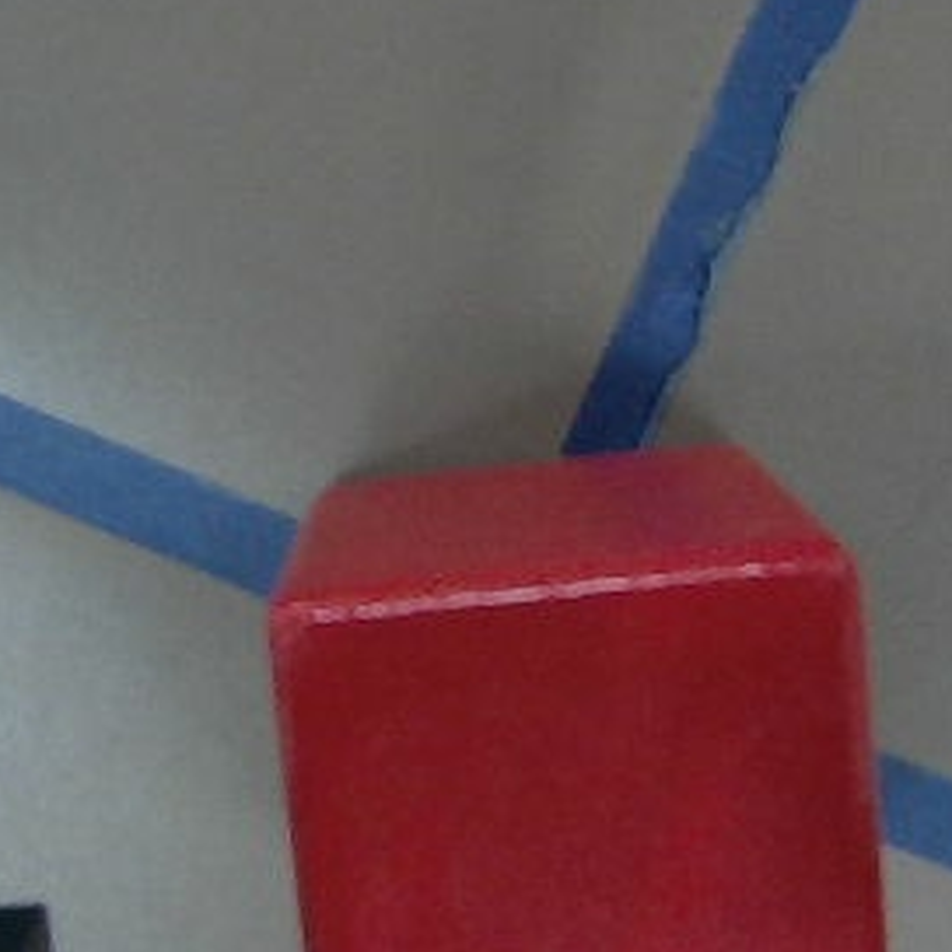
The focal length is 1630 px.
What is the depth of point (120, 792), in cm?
18.7
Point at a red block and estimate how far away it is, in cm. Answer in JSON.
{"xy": [575, 680], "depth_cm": 13.3}
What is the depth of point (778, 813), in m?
0.134
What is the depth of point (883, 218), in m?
0.178
